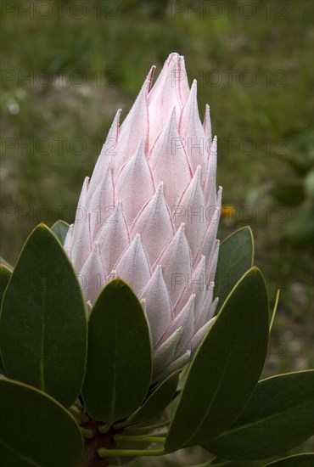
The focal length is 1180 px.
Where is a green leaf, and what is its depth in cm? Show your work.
Position in the image: (223, 366)
Edge pixels: (187, 446), (262, 278)
Size in the image = √((262 - 187)² + (446 - 278)²) = 184 px
True size ≈ 7.1 cm
Distance from the camera = focal length × true size / size in the image = 1180 × 7.1 / 184 = 45.5 cm
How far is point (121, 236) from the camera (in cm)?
46.3
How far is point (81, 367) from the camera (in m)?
0.454
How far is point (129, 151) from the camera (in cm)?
47.3
